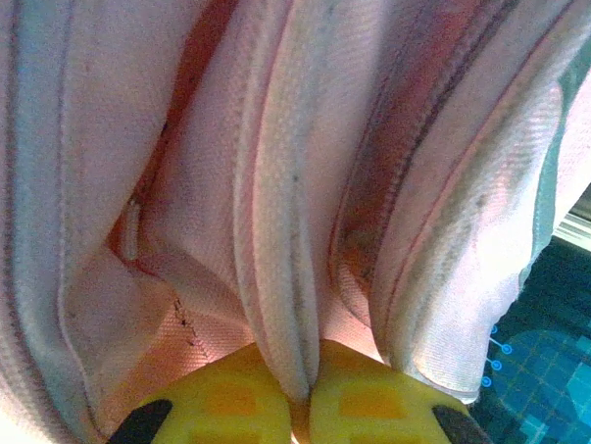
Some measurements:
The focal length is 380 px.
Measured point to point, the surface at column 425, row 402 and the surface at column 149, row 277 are 6.1 centimeters apart.
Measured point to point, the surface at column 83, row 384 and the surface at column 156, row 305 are 2.1 centimeters apart.
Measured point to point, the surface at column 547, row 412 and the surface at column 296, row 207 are 82.3 centimeters apart.
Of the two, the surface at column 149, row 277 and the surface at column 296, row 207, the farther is the surface at column 149, row 277.
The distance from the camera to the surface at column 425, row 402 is 6.3 centimeters.
